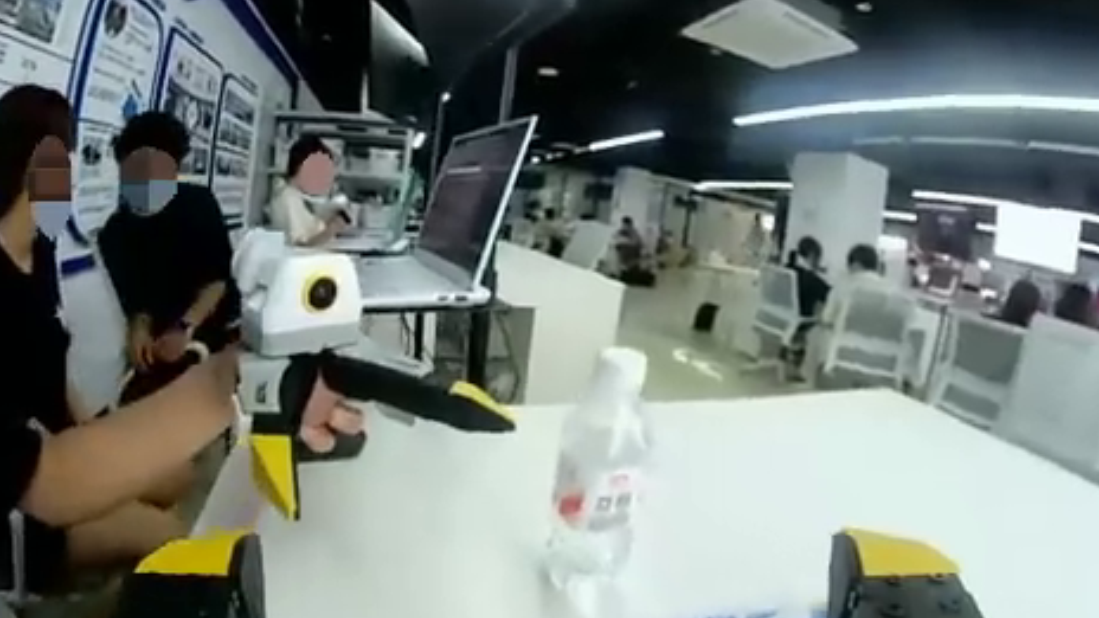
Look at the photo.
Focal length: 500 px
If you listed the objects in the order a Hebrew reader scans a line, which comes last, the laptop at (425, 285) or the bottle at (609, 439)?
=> the laptop
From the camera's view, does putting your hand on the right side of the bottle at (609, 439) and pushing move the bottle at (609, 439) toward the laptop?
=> yes
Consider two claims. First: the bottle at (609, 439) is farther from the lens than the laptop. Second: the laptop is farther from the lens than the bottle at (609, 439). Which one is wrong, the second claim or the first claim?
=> the first claim
